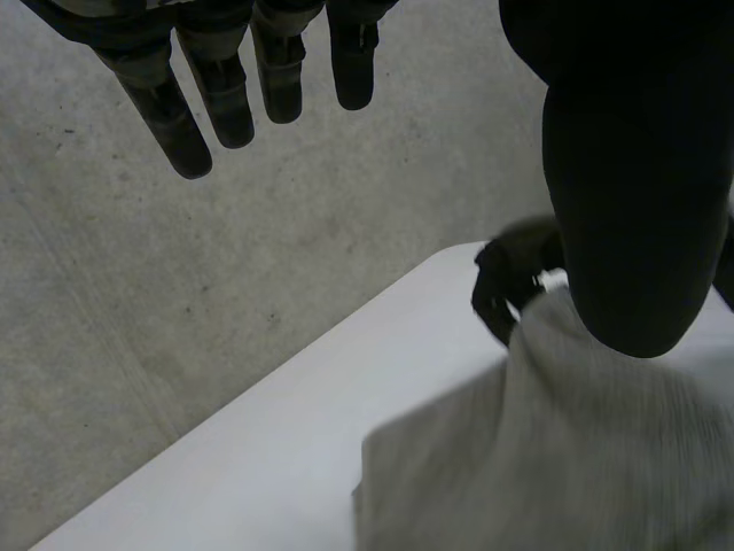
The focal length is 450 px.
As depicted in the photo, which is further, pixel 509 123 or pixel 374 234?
pixel 509 123

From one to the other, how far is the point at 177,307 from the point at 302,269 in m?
0.22

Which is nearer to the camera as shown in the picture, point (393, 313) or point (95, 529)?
point (95, 529)

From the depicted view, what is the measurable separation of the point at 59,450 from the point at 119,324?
0.16 metres

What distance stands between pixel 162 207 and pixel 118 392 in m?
0.26

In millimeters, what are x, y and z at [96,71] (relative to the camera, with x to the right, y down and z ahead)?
(-360, -276, 593)

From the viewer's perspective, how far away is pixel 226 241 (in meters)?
0.69

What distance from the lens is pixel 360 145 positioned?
0.88 m

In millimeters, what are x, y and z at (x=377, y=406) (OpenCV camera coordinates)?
(10, 137, 484)

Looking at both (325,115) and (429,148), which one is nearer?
(325,115)

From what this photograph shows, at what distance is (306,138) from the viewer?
800 millimetres

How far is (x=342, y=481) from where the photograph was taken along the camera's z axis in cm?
39.3

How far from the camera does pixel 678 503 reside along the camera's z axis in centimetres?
25.8

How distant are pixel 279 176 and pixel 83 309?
35.6 cm

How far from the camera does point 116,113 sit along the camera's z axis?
60.5 cm

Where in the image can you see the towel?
[551,460]

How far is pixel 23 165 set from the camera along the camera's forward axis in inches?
21.13

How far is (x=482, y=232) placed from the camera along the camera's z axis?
1119mm
